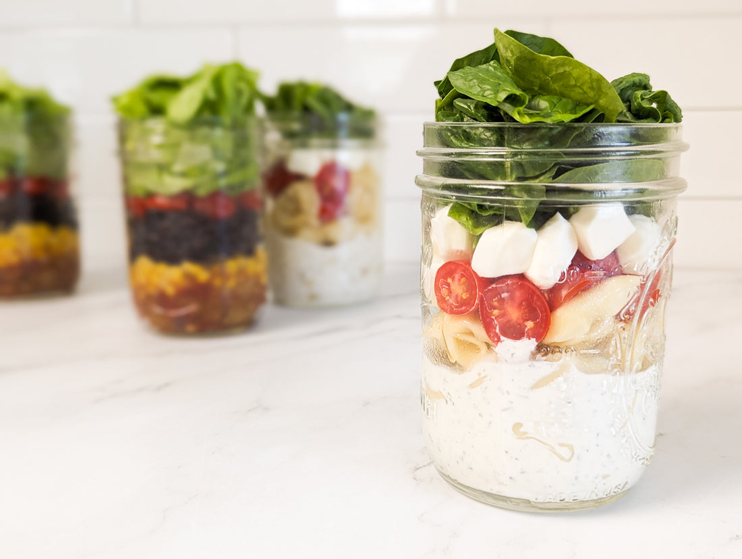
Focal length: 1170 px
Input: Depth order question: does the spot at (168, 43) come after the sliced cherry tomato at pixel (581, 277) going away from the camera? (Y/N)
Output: Y
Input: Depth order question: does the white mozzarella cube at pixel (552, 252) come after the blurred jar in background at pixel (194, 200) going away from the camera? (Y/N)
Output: N
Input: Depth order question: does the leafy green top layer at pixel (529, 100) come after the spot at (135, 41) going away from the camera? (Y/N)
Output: N
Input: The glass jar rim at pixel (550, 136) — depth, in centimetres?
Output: About 37.0 centimetres
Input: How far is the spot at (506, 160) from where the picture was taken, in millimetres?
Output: About 376 millimetres
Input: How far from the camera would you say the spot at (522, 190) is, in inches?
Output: About 14.8 inches
